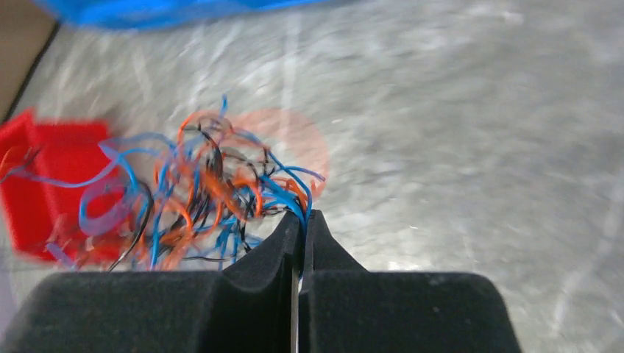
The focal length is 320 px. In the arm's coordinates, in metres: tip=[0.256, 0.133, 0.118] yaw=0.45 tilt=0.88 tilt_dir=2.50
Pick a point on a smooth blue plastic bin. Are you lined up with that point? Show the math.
Smooth blue plastic bin: pixel (104, 18)
Going straight down, the gripper lands at: (379, 185)
Error right in the picture ≈ -0.233 m
Error up in the picture ≈ 0.141 m
Picture right, in the arm's axes = (cos(yaw), sin(yaw)) = (cos(0.45), sin(0.45)) = (0.900, 0.435)
Picture up, in the arm's axes = (-sin(yaw), cos(yaw)) = (-0.435, 0.900)
Move = error right × picture right + error up × picture up = -0.233 × (0.900, 0.435) + 0.141 × (-0.435, 0.900) = (-0.271, 0.026) m
Target = tip + move = (0.256, 0.133) + (-0.271, 0.026) = (-0.015, 0.159) m
Length of the move = √((-0.271)² + 0.026²) = 0.272 m
Lined up (within 0.02 m)? 0.272 ≥ 0.02, so no
